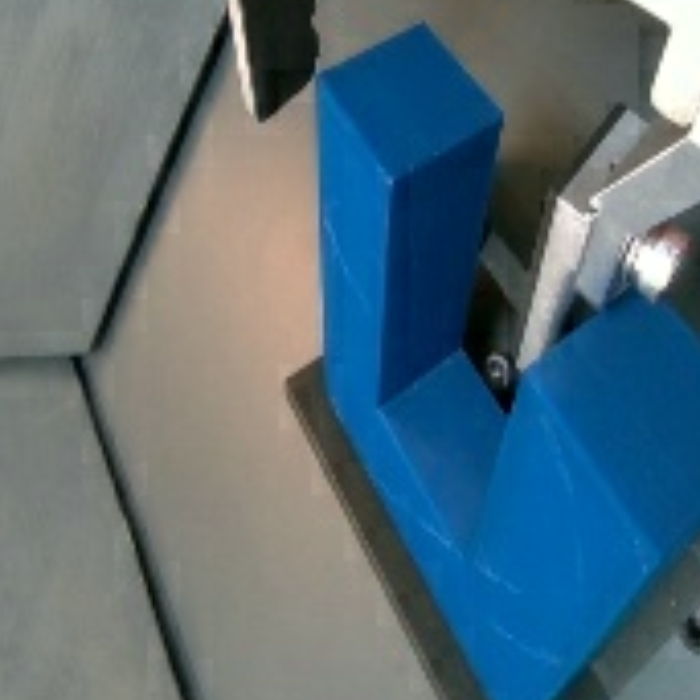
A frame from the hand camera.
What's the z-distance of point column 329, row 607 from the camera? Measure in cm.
25.9cm

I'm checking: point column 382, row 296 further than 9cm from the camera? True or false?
true

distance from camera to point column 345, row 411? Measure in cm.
20.6cm

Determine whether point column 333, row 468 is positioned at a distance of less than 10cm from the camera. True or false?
false

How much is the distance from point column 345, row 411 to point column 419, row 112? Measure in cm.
9.0cm

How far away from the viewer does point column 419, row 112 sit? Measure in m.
0.136m

